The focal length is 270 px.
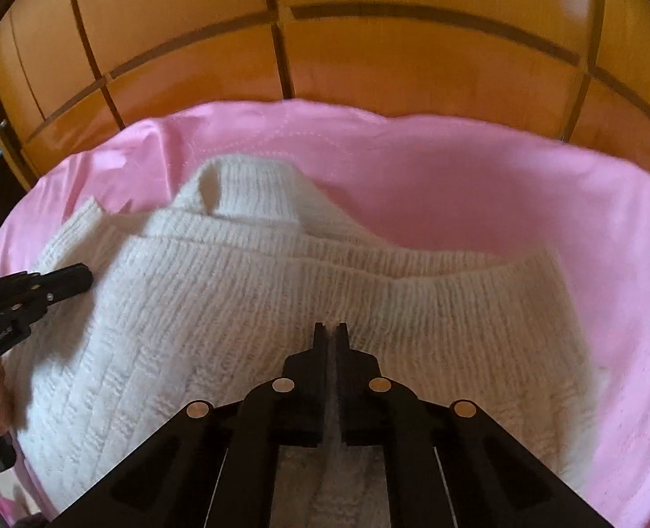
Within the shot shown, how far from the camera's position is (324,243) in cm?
15.0

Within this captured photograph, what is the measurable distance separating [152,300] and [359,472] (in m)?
0.135

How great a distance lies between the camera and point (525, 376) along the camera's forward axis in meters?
0.098

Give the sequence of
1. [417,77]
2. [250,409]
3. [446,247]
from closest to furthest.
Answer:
[250,409] < [446,247] < [417,77]

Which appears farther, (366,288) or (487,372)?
(366,288)

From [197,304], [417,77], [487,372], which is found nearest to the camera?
[487,372]

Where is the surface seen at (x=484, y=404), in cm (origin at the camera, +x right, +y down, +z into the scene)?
(7.1, 6.2, 9.5)

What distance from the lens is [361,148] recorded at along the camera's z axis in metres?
0.235

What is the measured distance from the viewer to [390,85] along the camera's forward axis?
27.8 centimetres

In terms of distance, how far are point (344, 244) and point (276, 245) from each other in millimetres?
37

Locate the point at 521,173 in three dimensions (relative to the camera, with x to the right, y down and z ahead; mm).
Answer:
(183, -84, 197)

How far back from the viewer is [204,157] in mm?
275

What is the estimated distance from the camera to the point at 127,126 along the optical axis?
0.406 m

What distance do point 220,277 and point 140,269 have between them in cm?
6.2

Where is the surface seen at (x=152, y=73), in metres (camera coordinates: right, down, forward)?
(-0.289, -0.317, 0.306)

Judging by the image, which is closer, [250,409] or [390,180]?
[250,409]

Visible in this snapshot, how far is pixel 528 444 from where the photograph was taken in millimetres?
78

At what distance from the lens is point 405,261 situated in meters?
0.145

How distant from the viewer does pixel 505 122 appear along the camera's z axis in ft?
0.863

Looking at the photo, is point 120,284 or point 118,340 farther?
point 120,284

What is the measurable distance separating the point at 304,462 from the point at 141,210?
0.281 m

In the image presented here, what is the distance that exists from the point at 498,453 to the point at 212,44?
1.509ft

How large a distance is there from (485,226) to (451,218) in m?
0.028
